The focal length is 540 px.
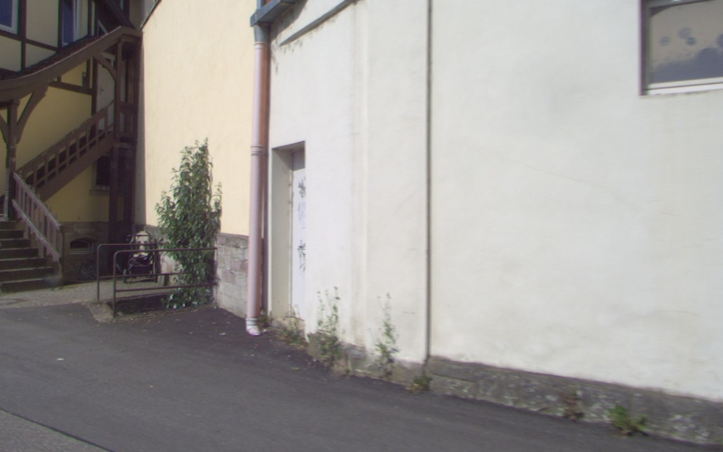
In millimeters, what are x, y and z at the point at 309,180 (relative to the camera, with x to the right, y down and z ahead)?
(-559, -469, 5708)

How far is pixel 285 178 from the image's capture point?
6.62 m

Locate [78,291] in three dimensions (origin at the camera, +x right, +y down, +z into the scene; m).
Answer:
(-5.25, 1.16, 9.70)

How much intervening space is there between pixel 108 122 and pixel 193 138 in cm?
517

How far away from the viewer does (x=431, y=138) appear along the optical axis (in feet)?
15.1

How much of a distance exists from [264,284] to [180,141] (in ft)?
16.3

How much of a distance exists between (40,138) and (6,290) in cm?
500

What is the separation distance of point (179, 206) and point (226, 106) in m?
2.44

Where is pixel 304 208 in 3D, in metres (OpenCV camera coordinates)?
(-0.69, -0.20, 6.41)

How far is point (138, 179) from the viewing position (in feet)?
46.2

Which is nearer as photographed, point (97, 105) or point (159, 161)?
point (159, 161)

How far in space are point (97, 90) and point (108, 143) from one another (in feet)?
5.96

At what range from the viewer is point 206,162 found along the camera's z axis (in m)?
8.65

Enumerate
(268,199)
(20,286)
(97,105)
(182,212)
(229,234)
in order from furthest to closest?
1. (97,105)
2. (20,286)
3. (182,212)
4. (229,234)
5. (268,199)

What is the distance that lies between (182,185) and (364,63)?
522cm

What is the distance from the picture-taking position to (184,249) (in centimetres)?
782

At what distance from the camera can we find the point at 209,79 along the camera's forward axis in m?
8.77

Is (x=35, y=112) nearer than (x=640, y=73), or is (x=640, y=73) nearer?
(x=640, y=73)

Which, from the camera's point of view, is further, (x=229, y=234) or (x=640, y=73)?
(x=229, y=234)

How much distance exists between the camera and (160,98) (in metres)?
12.2

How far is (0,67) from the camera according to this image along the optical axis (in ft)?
39.1

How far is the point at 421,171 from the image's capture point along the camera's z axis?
4.62 metres

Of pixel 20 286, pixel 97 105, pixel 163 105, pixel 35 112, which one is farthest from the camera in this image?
pixel 97 105
